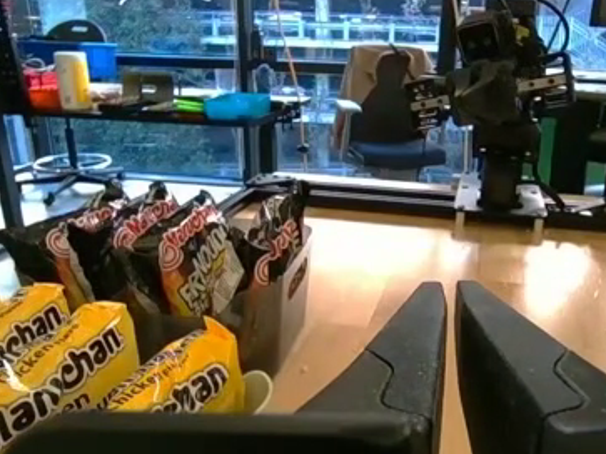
Input: Looking at this photo, what's the depth of the spot at pixel (558, 224)?
(1) 51 in
(2) 28 in
Output: 2
Input: Please compute the straight-line distance between the spot at pixel (246, 226) and the spot at pixel (49, 206).
(1) 276 in
(2) 135 in
Output: 2
Input: What is the Euclidean distance between the spot at pixel (486, 341) and the spot at pixel (558, 224)?
(1) 14 in
(2) 4 in
(3) 7 in
(4) 28 in
Output: 4
Input: From the camera's point of view, which is nearer: the spot at pixel (486, 341) or the spot at pixel (575, 316)?
(1) the spot at pixel (575, 316)
(2) the spot at pixel (486, 341)
Output: 2
Input: How much farther off is the spot at pixel (154, 12) than the spot at pixel (548, 144)?
(1) 49 in
(2) 431 in
(3) 101 in
(4) 209 in
Output: 3
Input: Do you think the spot at pixel (49, 206) or the spot at pixel (246, 226) is closer to the camera?
(1) the spot at pixel (246, 226)
(2) the spot at pixel (49, 206)
Output: 1
Input: If you stretched a string from the spot at pixel (575, 316) straight to the spot at pixel (154, 12), how long would it be?
(1) 145 in
(2) 75 in
(3) 279 in
Output: 1
